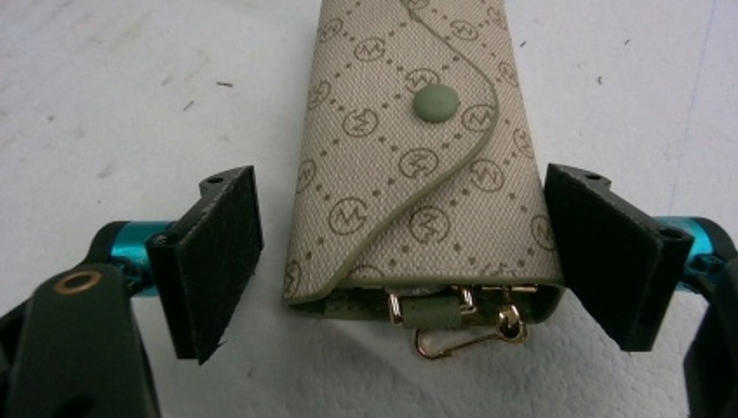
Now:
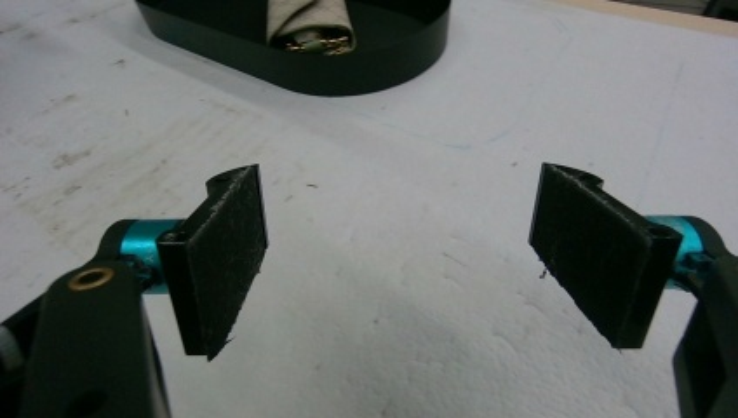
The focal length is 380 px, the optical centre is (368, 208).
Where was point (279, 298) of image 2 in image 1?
hidden
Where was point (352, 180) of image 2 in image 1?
[287, 74]
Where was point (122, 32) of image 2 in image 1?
out of view
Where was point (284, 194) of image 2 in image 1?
[180, 100]
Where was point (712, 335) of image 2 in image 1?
on the gripper
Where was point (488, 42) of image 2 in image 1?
out of view
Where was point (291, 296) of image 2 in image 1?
hidden
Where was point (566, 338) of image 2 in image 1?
hidden
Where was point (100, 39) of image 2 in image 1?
out of view
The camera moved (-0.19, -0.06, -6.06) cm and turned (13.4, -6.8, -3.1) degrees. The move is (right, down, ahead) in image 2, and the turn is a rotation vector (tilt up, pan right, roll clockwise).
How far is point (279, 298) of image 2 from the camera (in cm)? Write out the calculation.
In image 1: hidden, so can't triangulate
Depth ≈ 15.8 cm
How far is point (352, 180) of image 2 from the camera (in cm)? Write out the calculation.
In image 1: (287, 74)
Lens distortion: small
With the camera's turn undone = (287, 74) rotated by (-13.4, 6.8, 3.1) degrees = (341, 167)
Disparity in y = 167 - 180 = -13 px
Pixels from centre = 167 - 208 = -41 px
Depth = (focal length × move down - pixels from centre × move ahead) / disparity = (380 × (-0.06) - (-41) × (-6.06)) / (-13) = (-22.8 - 248.46) / (-13) = -271.26 / (-13) = 20.9 cm
